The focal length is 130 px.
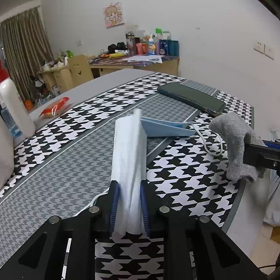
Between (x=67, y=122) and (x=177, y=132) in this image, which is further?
(x=67, y=122)

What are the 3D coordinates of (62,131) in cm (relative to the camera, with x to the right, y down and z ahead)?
(-14.9, -1.7, 22.4)

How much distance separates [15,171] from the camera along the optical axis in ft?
0.512

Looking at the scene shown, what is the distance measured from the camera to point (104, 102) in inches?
11.64

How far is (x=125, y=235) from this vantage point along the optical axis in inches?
3.99

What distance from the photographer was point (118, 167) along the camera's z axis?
0.118 metres

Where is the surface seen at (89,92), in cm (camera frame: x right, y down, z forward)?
(-14.8, -14.5, 35.9)

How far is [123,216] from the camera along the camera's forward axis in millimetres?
98

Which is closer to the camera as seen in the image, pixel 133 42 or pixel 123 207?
pixel 123 207

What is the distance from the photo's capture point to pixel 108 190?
0.097m

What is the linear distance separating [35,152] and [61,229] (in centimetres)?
20.3

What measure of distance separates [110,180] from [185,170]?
0.092 metres

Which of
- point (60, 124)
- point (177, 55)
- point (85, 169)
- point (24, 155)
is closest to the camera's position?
point (85, 169)

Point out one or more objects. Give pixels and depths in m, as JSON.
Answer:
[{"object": "face mask", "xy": [129, 155], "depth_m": 0.118}, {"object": "counter", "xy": [76, 163], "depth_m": 0.167}, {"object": "grey cloth", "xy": [233, 142], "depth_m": 0.094}]

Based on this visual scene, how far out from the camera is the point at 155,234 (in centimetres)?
6.1

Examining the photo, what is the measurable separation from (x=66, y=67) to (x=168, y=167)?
1781mm

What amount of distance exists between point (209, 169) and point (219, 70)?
39.61 inches

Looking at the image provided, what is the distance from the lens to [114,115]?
0.248 meters
